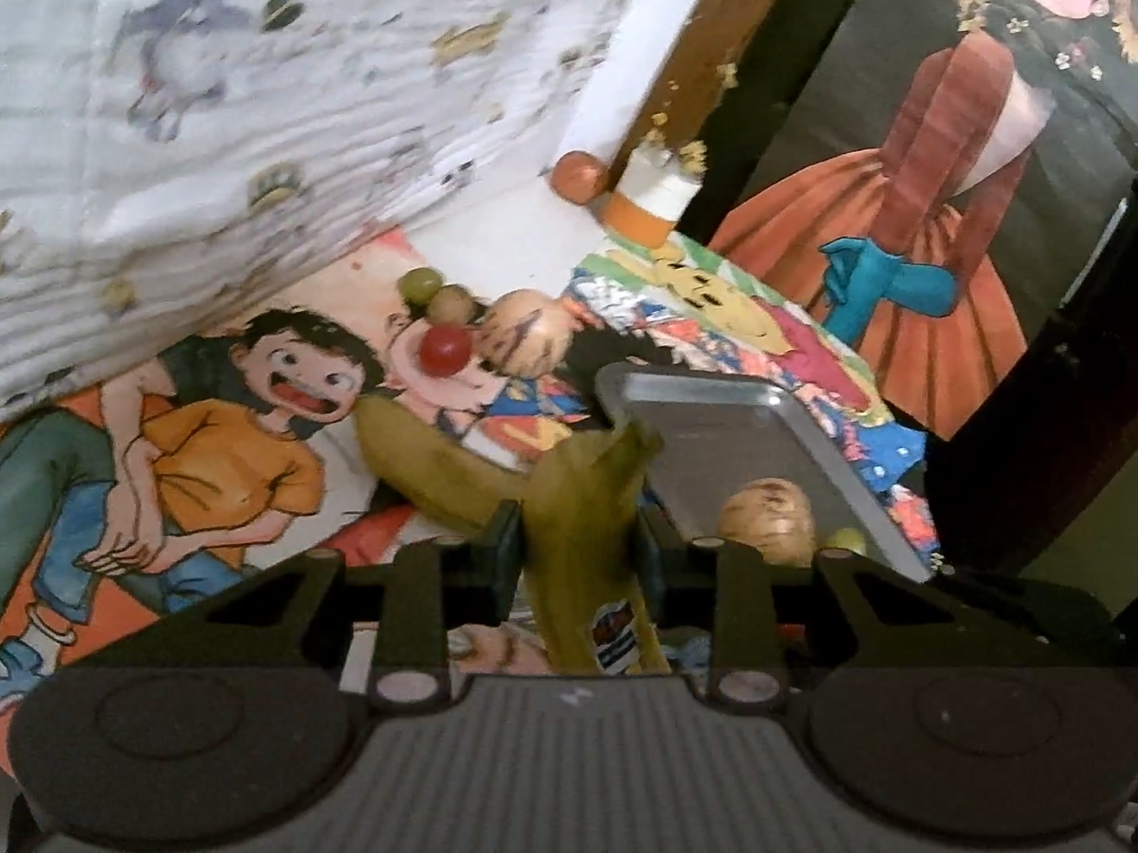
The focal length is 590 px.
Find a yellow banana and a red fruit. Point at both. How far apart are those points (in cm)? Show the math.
Yellow banana: at (589, 539), depth: about 12.4 cm
Red fruit: at (445, 351), depth: about 29.9 cm
Difference in the image plane: about 8.6 cm
Depth difference = 29.9 - 12.4 = 17.5 cm
Distance = sqrt(difference in the image plane^2 + depth difference^2) = sqrt(8.6^2 + 17.5^2) = 19.5 cm
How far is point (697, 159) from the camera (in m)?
0.52
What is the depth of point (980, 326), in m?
0.84
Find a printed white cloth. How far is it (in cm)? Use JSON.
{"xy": [259, 28], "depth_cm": 14.3}
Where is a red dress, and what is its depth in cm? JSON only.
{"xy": [959, 185], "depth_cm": 75.5}
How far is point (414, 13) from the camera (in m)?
0.21
